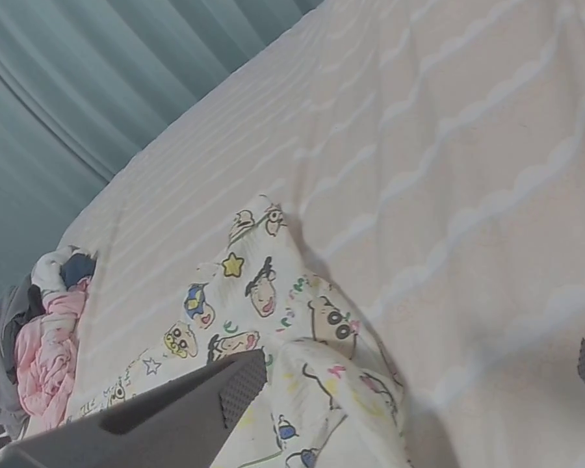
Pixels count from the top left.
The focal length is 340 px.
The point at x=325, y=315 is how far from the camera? 261 mm
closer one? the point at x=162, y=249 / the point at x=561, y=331 the point at x=561, y=331
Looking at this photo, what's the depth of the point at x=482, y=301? 174 mm
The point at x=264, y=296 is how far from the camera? 321 mm
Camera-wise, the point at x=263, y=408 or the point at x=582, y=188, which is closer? the point at x=582, y=188
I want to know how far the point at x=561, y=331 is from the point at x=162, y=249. 575 mm
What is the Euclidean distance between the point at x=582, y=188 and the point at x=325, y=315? 202 mm
